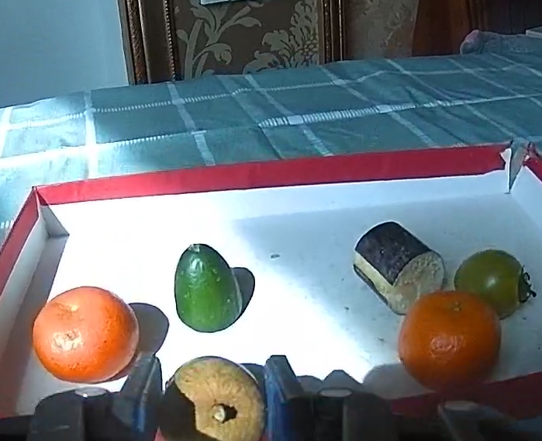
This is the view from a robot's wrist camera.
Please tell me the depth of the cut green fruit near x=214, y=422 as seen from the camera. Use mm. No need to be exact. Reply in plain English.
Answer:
Seen from the camera, the cut green fruit near x=214, y=422 lies at a depth of 189 mm.
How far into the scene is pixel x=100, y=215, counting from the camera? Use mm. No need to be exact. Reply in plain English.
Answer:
In camera coordinates, pixel x=100, y=215 has a depth of 345 mm.
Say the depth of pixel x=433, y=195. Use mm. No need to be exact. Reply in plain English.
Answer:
From the viewpoint of this photo, pixel x=433, y=195 is 367 mm away.
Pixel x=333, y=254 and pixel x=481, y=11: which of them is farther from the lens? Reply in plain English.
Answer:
Comparing pixel x=333, y=254 with pixel x=481, y=11, the object at greater depth is pixel x=481, y=11.
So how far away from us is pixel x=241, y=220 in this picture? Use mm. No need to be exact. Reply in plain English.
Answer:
The camera sees pixel x=241, y=220 at a depth of 352 mm.
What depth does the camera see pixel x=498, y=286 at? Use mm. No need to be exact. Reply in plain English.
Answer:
Pixel x=498, y=286 appears at a camera distance of 254 mm.
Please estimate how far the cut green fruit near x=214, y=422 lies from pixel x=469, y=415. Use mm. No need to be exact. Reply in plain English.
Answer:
A string stretched from the cut green fruit near x=214, y=422 to pixel x=469, y=415 would measure 115 mm.
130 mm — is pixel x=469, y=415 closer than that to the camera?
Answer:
yes
